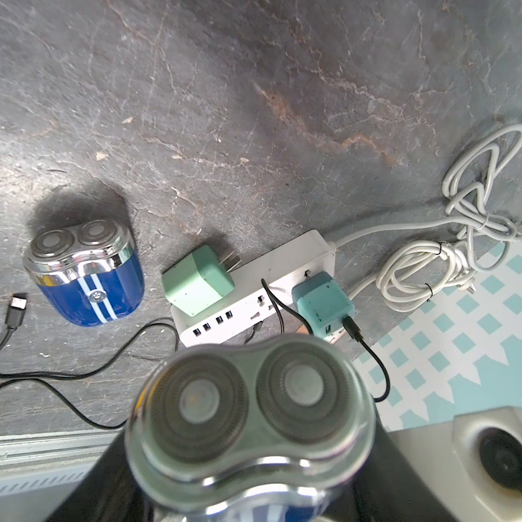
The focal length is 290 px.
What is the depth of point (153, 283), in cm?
23.7
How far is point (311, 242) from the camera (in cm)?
27.7
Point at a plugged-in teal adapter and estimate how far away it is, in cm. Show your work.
Position in the image: (322, 303)
Opposite edges: (305, 318), (343, 291)
Size in pixels = sqrt((343 - 305)**2 + (318 - 291)**2) = 47 px
True size ~ 4.1 cm
Depth = focal length * true size / size in pixels = 290 * 4.1 / 47 = 25.3 cm
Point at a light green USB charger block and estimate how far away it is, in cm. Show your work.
Position in the image: (198, 283)
Opposite edges: (168, 300), (221, 265)
Size in pixels = sqrt((221 - 168)**2 + (300 - 265)**2) = 64 px
True size ~ 4.7 cm
Depth = focal length * true size / size in pixels = 290 * 4.7 / 64 = 21.3 cm
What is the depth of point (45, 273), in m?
0.154
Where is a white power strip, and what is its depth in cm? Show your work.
Position in the image: (302, 256)
Opposite edges: (179, 332), (333, 249)
Size in pixels = sqrt((333 - 179)**2 + (332 - 249)**2) = 175 px
True size ~ 15.4 cm
Depth = focal length * true size / size in pixels = 290 * 15.4 / 175 = 25.5 cm
